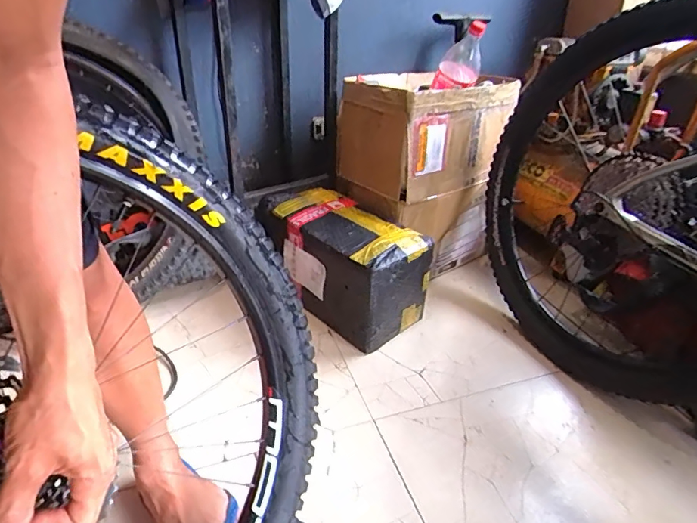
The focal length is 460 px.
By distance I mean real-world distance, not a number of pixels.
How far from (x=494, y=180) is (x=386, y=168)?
26.9 cm

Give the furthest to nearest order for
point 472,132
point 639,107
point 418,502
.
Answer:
point 472,132, point 639,107, point 418,502

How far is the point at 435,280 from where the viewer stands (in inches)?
50.50

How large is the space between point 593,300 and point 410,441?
1.831ft

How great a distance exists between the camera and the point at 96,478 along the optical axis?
34.0 centimetres

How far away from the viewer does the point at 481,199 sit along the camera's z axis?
1.143 m

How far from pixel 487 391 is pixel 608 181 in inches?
18.05

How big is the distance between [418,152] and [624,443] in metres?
0.693

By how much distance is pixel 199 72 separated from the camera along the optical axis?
1.133 m

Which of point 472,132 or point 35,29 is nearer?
point 35,29

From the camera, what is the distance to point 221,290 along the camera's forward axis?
109.7 cm

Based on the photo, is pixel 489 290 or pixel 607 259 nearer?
pixel 607 259

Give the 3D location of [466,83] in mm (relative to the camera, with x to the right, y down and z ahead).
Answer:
(262, -397, 1018)

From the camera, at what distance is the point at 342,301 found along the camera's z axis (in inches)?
38.88

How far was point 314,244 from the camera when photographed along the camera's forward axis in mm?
998

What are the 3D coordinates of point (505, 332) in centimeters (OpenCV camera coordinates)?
(36.8, 16.6, 106.9)

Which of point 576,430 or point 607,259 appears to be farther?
point 576,430

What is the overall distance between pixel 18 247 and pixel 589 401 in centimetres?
96.7

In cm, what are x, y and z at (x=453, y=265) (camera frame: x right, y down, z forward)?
(29.6, 1.2, 128.1)

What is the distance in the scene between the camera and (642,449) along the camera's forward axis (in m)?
0.821

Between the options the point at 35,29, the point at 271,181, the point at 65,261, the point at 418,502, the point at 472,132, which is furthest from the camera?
the point at 271,181

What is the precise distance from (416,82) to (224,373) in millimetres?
917

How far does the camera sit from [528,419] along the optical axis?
2.845ft
